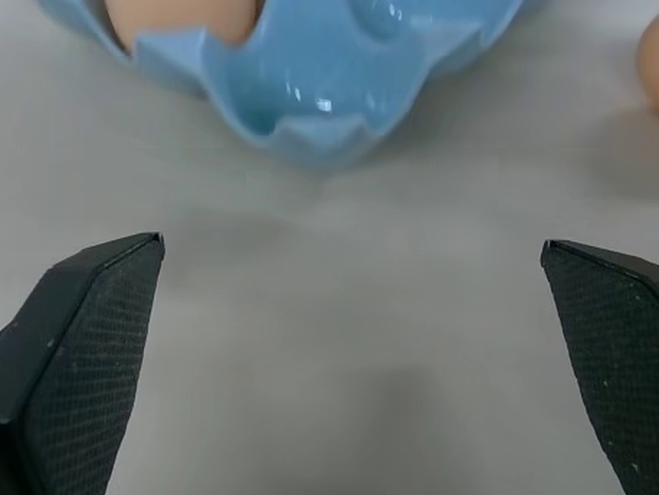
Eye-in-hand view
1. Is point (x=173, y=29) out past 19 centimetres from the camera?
No
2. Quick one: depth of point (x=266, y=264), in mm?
The depth is 138 millimetres.
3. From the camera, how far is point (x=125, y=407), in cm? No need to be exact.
8 centimetres from the camera.
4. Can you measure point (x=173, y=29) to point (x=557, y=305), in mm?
The distance is about 113 millimetres.
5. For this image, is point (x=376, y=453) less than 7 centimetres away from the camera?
No
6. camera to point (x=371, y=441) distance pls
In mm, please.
107 millimetres from the camera.
